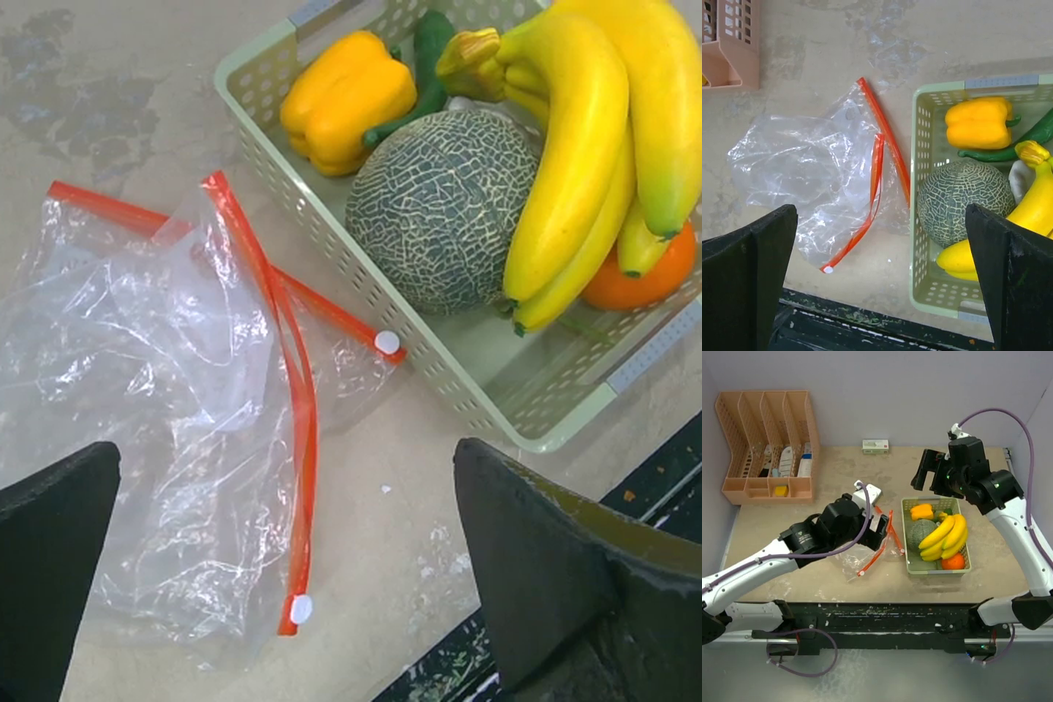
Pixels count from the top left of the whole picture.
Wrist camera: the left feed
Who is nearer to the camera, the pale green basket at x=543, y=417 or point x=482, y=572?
point x=482, y=572
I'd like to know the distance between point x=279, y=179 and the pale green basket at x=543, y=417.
about 21.9cm
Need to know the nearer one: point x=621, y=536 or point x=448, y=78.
point x=621, y=536
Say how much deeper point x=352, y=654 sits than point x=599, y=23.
about 5.0cm
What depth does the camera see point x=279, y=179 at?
about 36.0cm
